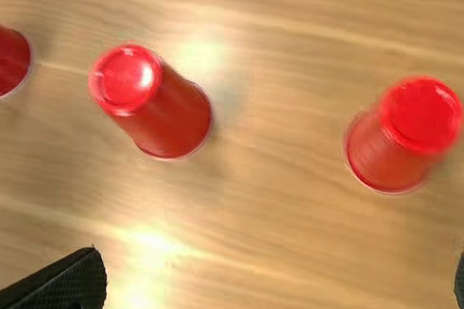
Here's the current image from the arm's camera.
Depth estimate for the red cup near [163, 111], please. Use inches. A rough figure will do. Answer in JSON. -> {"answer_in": 13}
How wide does the red cup near [163, 111] measure in inches? A rough figure will do. Answer in JSON. -> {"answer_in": 3}
